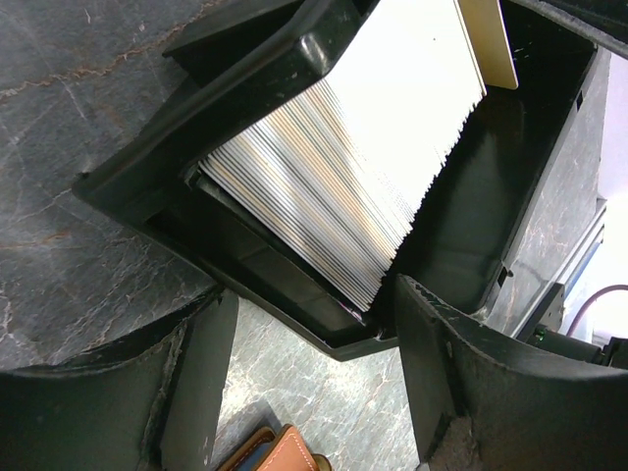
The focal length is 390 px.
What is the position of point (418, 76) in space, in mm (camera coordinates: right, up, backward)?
(36, 58, -138)

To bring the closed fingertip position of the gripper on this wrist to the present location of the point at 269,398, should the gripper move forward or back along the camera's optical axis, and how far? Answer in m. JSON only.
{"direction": "forward", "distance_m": 0.033}

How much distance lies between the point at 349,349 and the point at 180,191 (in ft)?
0.302

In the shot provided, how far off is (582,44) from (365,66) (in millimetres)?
119

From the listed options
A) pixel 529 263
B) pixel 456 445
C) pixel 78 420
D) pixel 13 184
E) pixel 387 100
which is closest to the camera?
pixel 78 420

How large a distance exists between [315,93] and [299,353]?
129mm

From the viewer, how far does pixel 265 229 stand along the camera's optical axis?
0.348 feet

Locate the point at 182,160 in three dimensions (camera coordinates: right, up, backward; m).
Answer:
(-0.030, 0.017, -0.084)

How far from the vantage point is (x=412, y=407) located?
121 millimetres

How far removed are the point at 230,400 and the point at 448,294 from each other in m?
0.103

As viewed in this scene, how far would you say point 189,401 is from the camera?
3.69 inches

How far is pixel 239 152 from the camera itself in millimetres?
95

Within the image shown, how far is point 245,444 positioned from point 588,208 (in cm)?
55.2

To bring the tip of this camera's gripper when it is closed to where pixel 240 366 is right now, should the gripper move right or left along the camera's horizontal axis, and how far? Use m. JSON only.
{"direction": "left", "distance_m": 0.032}

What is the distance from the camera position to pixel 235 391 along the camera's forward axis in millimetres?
167

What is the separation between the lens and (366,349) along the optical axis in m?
0.150

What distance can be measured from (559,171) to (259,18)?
1.377ft

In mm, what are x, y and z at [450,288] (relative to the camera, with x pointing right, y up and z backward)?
(48, -19, -139)

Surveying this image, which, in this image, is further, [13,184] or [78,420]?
[13,184]

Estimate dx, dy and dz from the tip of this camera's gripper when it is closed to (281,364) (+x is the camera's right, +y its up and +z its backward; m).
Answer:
(-0.016, -0.041, -0.034)

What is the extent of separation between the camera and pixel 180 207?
9.7 centimetres

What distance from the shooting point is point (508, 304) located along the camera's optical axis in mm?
380

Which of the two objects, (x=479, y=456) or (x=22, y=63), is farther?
(x=22, y=63)

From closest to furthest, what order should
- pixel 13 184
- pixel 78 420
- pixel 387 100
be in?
pixel 78 420
pixel 13 184
pixel 387 100

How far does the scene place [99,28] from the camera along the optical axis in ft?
0.357

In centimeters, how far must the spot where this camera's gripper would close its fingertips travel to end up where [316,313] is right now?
1.5
